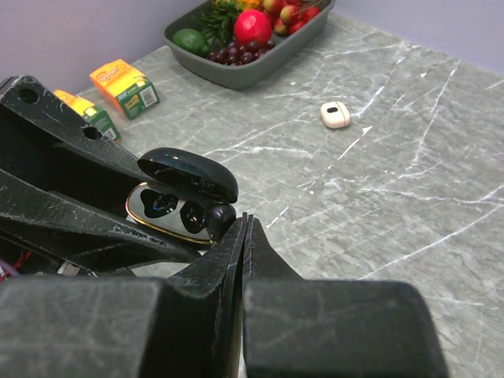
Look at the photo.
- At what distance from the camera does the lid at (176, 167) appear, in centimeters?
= 14.8
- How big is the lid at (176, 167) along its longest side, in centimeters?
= 4.9
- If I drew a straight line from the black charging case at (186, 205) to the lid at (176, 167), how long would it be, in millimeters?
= 21
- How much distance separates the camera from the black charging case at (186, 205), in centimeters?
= 15.8
